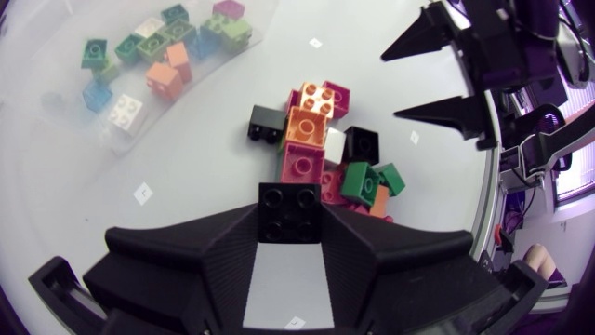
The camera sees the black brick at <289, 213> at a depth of 10.0 cm.
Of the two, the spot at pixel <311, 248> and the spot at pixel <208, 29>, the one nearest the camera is the spot at pixel <208, 29>.
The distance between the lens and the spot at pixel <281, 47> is 25.1 cm.
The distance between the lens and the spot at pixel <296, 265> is 18.1 cm.
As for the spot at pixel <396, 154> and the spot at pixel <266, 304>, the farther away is the spot at pixel <396, 154>.
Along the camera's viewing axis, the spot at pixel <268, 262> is 17.6 cm out.
